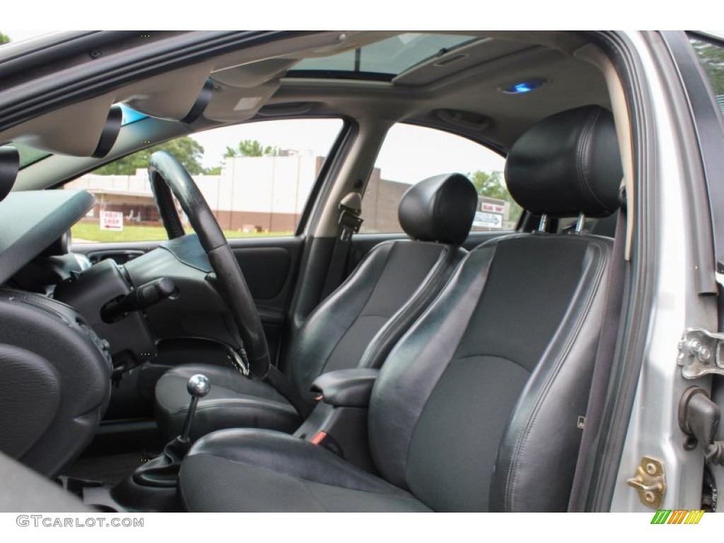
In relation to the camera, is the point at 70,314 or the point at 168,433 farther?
the point at 168,433

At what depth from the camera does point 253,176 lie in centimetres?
267

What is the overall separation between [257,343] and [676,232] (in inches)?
39.9

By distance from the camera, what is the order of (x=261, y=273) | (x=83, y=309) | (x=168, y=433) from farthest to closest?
(x=261, y=273) > (x=168, y=433) > (x=83, y=309)

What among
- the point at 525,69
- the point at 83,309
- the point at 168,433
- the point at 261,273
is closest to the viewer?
the point at 83,309

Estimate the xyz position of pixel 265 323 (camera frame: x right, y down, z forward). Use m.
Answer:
(-0.43, 0.23, 2.94)

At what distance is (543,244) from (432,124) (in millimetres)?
1610

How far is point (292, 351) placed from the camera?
2646 millimetres

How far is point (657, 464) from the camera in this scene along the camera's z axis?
94 centimetres

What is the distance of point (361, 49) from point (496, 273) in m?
1.05

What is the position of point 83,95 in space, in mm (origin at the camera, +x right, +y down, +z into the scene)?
(-376, -238, 885)

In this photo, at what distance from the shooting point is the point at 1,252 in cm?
108

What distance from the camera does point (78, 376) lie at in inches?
43.4

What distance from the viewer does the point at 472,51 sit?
2.29 metres

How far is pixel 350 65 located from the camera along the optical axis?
2.57 m

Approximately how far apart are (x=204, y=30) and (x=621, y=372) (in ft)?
2.67

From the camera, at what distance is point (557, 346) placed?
1313 mm

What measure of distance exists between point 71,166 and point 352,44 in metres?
1.26

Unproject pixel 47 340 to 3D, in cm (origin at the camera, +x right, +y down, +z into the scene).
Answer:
(-51, 11, 106)

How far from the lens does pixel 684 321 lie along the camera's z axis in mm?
971

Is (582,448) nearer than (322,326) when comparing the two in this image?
Yes

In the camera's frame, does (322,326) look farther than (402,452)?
Yes

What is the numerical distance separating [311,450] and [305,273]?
145 centimetres
